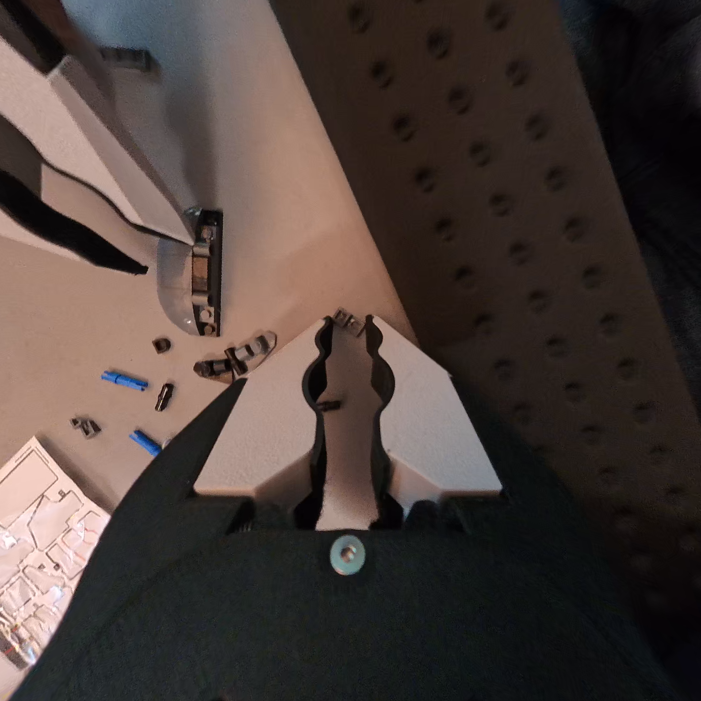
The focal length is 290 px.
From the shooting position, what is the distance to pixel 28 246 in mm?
162

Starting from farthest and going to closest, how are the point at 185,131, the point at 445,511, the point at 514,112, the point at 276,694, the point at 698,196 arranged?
the point at 698,196 > the point at 185,131 > the point at 514,112 > the point at 445,511 > the point at 276,694

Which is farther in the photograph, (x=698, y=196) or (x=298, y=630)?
(x=698, y=196)

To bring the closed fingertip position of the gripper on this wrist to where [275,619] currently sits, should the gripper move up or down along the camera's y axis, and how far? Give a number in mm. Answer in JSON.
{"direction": "down", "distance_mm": 54}

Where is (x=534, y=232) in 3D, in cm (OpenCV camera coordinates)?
(7.7, -4.9, 12.3)

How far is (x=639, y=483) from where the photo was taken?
0.135 m

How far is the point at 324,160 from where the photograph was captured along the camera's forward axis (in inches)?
5.68

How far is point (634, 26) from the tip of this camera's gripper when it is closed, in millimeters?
253

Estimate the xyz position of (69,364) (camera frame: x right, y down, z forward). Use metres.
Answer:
(-0.164, 0.008, 0.172)

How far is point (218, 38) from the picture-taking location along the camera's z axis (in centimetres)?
13.9

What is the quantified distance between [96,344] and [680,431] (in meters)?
0.297

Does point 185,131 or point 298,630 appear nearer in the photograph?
point 298,630

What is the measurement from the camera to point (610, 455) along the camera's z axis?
13.4cm

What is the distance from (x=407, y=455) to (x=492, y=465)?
1.9 cm

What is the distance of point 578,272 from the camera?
124 millimetres

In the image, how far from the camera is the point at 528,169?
4.69 inches

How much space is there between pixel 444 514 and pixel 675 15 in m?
0.274

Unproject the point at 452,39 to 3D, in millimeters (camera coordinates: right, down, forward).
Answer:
(40, -121, 114)

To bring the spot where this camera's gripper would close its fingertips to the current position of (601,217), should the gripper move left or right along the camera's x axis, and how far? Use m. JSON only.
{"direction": "right", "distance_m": 0.102}

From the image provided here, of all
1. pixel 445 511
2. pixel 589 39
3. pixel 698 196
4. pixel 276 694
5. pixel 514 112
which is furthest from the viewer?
pixel 589 39

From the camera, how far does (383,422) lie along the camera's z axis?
0.256ft

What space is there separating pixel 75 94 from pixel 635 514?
0.860ft

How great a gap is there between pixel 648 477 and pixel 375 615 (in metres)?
0.162

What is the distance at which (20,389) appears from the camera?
17.6 cm

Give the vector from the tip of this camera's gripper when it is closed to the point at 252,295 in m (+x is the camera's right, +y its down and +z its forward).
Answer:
(-0.052, -0.014, 0.006)

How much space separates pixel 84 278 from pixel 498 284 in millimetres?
215

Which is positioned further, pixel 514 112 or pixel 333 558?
pixel 514 112
